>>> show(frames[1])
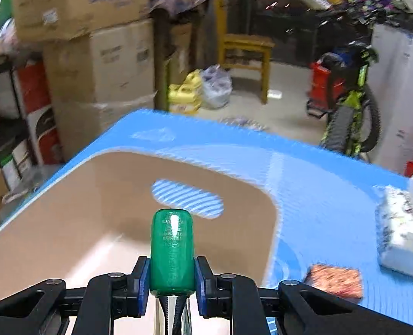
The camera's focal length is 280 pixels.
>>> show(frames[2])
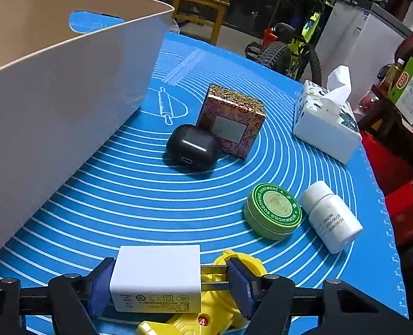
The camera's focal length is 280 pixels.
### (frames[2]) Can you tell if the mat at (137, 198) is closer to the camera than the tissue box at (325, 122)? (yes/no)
Yes

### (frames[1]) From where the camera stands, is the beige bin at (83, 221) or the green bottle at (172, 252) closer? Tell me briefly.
It's the green bottle.

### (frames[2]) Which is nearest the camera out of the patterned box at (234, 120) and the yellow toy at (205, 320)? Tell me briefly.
the yellow toy

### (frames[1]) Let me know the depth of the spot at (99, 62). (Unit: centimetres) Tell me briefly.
The spot at (99, 62) sits about 85.0 cm away.

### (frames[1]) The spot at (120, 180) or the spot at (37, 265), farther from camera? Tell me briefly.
The spot at (120, 180) is more distant.

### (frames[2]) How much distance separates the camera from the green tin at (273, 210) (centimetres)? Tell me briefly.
Roughly 22.2 cm.

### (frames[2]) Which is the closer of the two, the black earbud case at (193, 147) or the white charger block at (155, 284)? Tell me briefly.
That would be the white charger block.

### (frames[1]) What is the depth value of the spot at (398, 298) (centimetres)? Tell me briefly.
Looks like 28.2 cm.

